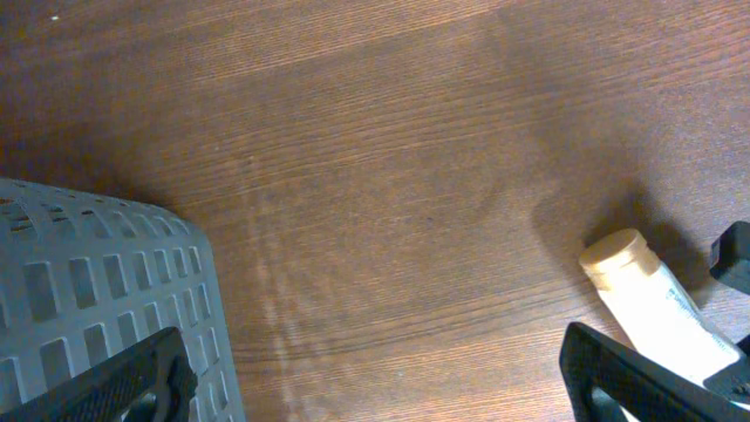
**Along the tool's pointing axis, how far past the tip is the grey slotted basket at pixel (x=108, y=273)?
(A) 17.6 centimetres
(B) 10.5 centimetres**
(B) 10.5 centimetres

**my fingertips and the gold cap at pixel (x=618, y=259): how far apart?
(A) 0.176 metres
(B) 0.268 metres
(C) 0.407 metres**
(B) 0.268 metres

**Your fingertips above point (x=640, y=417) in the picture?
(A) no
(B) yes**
(B) yes

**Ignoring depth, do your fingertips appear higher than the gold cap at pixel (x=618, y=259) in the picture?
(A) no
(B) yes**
(A) no

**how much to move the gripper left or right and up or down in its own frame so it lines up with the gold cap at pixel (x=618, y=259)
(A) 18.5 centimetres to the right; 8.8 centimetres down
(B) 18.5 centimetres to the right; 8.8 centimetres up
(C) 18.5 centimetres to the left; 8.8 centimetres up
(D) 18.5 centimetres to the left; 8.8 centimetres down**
(A) 18.5 centimetres to the right; 8.8 centimetres down

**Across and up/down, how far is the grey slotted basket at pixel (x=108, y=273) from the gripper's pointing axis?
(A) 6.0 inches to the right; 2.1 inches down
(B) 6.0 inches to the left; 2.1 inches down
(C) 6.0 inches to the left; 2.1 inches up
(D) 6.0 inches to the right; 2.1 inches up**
(B) 6.0 inches to the left; 2.1 inches down

